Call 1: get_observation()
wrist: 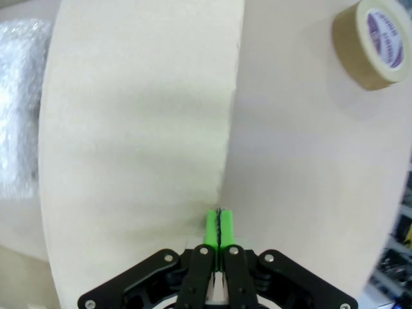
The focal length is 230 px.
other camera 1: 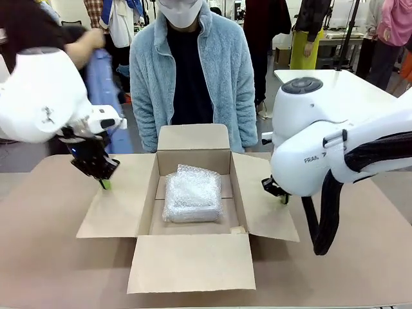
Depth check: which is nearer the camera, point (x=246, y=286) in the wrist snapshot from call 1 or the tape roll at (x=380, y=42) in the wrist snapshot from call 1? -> Point (x=246, y=286) in the wrist snapshot from call 1
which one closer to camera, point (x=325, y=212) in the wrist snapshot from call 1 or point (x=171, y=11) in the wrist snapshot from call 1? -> Point (x=171, y=11) in the wrist snapshot from call 1
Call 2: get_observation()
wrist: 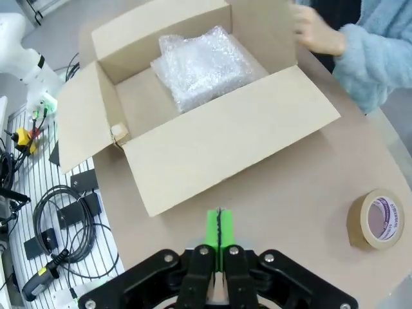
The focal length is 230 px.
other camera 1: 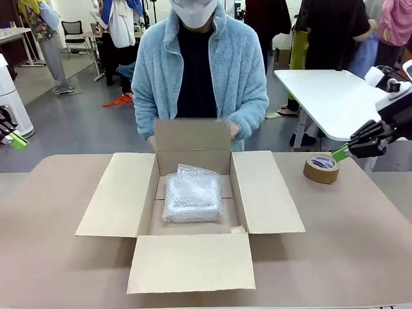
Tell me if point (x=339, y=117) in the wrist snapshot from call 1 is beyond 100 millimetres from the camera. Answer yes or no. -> Yes
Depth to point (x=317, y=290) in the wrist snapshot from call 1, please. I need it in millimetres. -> 73 millimetres
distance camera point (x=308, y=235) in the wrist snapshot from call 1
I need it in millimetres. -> 273 millimetres
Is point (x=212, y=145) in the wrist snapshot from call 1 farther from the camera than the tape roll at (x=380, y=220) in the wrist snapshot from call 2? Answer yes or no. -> No
